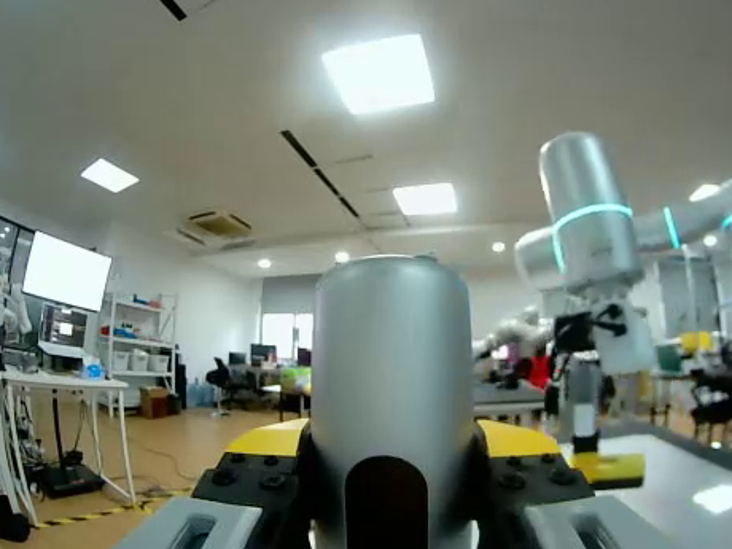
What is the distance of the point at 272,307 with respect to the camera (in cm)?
598.3

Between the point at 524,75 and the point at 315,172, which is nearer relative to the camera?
the point at 524,75

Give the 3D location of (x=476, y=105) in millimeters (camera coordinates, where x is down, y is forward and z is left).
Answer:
(-1215, 2102, -763)

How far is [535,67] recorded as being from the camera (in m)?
1.649

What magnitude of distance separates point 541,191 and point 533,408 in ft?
8.445

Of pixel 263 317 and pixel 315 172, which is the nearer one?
pixel 315 172

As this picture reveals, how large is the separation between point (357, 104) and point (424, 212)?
195.9 centimetres

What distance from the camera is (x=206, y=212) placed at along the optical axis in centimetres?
378.1

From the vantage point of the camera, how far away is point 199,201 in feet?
11.453

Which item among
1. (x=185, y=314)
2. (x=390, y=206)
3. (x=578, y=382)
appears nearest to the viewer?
(x=578, y=382)

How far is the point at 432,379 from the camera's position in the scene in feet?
0.300

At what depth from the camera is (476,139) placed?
8.135 ft

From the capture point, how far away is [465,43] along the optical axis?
1575mm

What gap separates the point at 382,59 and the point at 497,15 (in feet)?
2.332

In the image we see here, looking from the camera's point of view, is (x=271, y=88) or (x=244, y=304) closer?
(x=271, y=88)

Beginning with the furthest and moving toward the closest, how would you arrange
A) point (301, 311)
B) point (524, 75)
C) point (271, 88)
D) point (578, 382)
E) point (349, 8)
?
point (301, 311) → point (271, 88) → point (524, 75) → point (349, 8) → point (578, 382)

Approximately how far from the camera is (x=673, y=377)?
1.439 metres

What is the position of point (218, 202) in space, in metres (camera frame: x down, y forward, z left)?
(-0.816, 3.561, 1.701)

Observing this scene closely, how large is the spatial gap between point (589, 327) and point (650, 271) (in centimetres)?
574.1

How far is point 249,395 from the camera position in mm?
5022

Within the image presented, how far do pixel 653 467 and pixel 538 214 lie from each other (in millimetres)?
3829

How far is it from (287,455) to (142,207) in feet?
14.837

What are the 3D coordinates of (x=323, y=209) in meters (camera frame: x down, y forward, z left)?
(-0.747, 3.815, 0.490)
